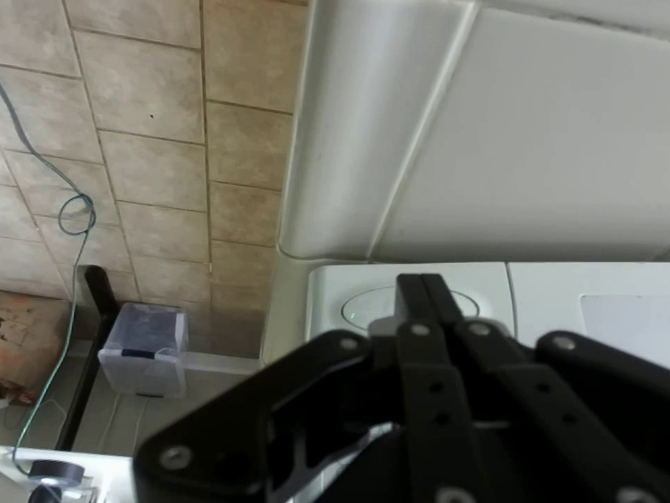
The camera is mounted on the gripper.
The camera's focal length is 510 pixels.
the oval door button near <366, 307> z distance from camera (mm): 247
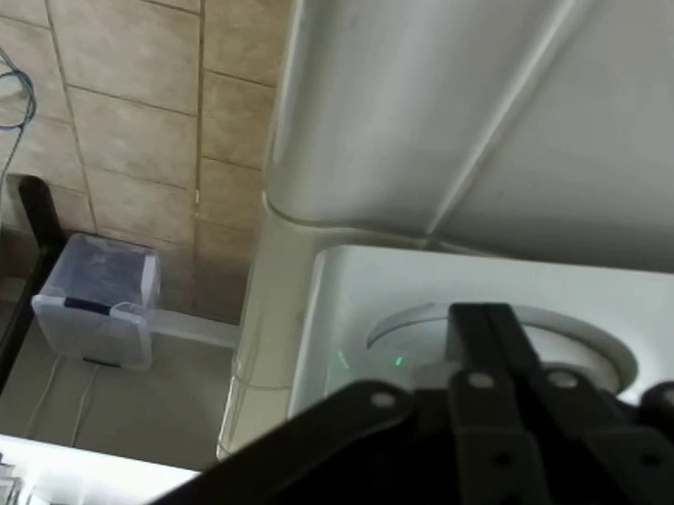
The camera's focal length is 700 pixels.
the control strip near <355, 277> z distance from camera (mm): 185
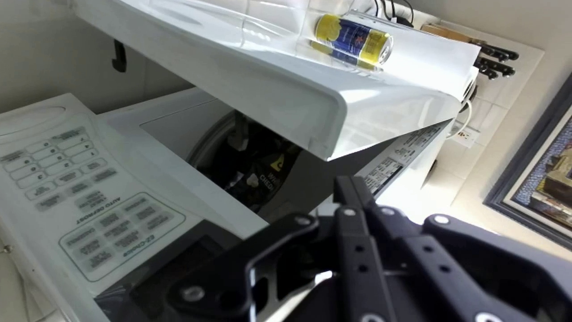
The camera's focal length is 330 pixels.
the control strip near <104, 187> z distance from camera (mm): 241
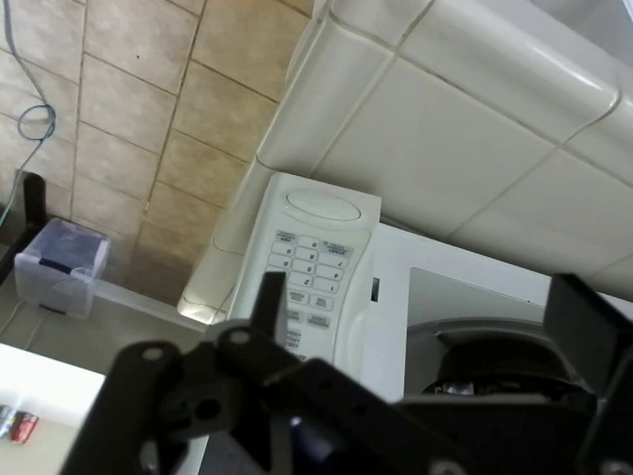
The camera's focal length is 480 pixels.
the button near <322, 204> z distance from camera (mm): 410
